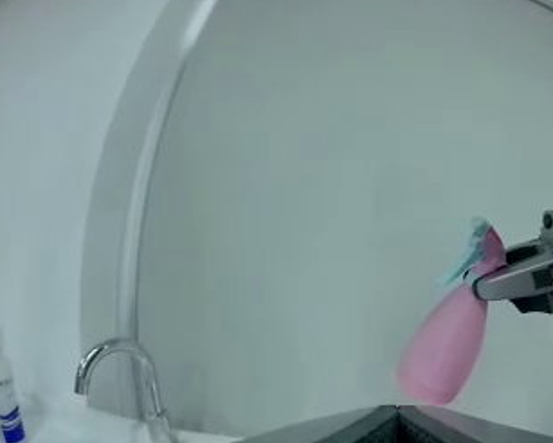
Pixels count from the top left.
Operator: Given the point at (272, 56) and the point at (395, 307), return the one closer to the camera.
Robot: the point at (395, 307)
Operator: How far away from the viewer does the point at (253, 166) sit?
Robot: 0.777 metres
Operator: State how much farther from the camera the point at (274, 51) is than the point at (440, 166).
Robot: 0.179 metres
